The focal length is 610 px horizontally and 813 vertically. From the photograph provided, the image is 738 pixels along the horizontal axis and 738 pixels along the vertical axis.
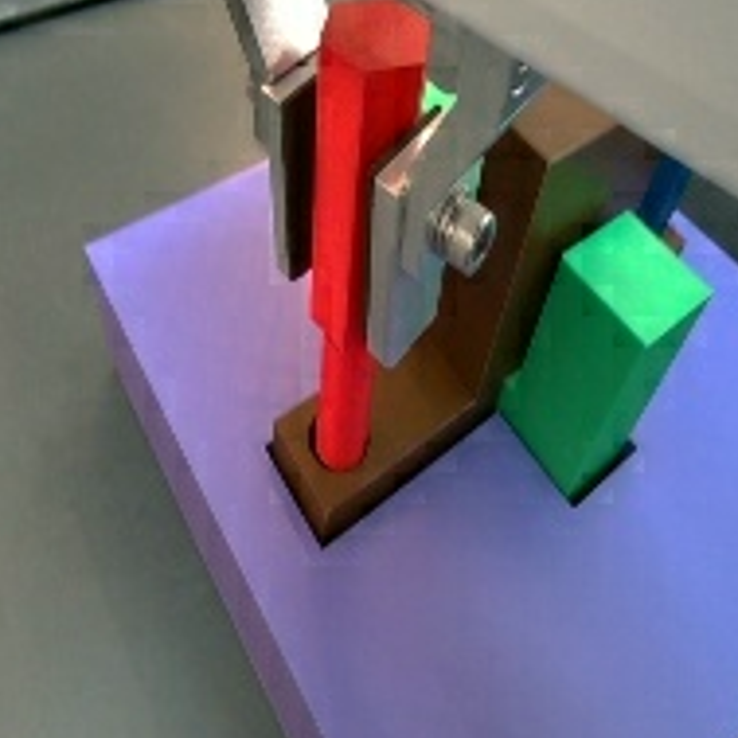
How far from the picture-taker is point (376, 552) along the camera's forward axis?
183 mm

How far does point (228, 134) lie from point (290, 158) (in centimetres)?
24.3

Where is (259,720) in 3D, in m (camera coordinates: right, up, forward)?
(-0.038, -0.092, 0.205)

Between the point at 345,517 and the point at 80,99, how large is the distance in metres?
0.293

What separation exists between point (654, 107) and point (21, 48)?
42.8 cm

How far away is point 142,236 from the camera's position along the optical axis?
0.776 ft

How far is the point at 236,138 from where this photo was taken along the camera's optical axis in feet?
1.189

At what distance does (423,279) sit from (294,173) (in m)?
0.037

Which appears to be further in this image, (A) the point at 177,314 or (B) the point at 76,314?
(B) the point at 76,314

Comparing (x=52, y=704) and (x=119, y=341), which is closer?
(x=52, y=704)

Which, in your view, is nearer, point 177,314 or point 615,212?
point 615,212

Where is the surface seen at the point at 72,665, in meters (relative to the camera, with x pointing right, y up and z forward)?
(-0.105, -0.079, 0.205)

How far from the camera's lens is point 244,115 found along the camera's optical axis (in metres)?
0.375

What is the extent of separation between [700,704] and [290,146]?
0.158m

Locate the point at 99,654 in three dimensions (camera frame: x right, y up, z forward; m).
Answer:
(-0.097, -0.077, 0.208)

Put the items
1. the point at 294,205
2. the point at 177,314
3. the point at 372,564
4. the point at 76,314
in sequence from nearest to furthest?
the point at 294,205 → the point at 372,564 → the point at 177,314 → the point at 76,314

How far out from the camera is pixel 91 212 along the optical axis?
0.318 metres

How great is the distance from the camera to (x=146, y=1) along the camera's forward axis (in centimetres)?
42.6

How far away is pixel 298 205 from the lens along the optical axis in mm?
150

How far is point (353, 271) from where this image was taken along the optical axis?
0.471ft

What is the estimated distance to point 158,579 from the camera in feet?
0.738

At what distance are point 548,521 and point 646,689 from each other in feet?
0.145

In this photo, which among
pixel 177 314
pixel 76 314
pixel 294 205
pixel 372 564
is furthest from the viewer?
pixel 76 314
